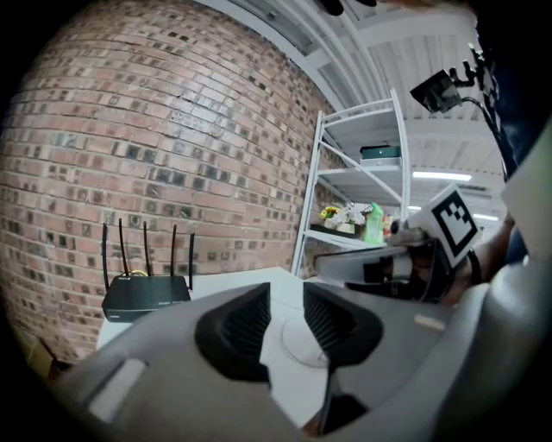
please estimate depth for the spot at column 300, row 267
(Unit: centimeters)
95.7 cm
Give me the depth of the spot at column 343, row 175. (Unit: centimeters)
76.8 cm
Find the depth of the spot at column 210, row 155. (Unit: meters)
0.468 m
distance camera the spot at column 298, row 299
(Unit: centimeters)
47.1 cm
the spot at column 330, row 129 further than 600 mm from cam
yes
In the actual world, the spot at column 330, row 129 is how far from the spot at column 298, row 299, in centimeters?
115.0 cm
